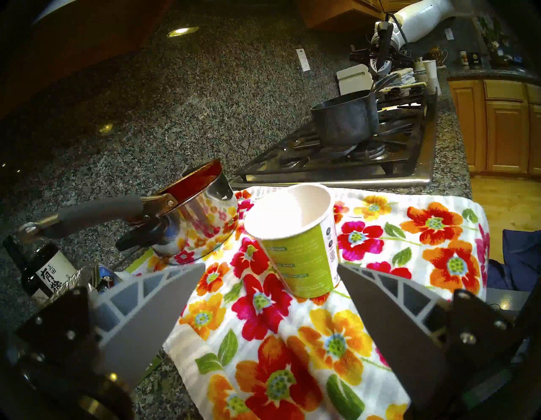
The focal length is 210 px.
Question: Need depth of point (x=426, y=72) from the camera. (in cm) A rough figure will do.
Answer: 103 cm

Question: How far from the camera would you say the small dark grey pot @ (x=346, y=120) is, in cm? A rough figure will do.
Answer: 40 cm

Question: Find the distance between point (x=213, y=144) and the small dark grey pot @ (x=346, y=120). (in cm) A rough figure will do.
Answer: 41 cm

